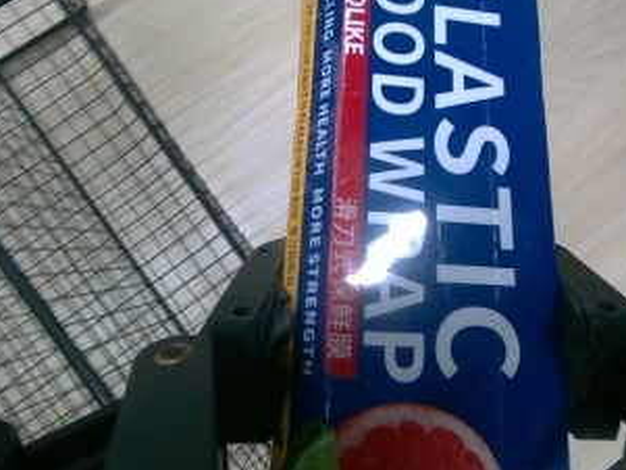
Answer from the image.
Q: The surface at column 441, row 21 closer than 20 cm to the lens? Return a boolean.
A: True
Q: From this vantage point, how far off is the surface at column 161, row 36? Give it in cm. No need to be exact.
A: About 34 cm from the camera.
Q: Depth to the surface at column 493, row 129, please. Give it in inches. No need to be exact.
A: That's 4 in.
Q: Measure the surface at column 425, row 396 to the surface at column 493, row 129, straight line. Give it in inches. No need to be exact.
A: Just about 2 in.
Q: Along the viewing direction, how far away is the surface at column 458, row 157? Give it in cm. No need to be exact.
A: Somewhere near 9 cm.
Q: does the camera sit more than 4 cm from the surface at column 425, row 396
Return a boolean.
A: True
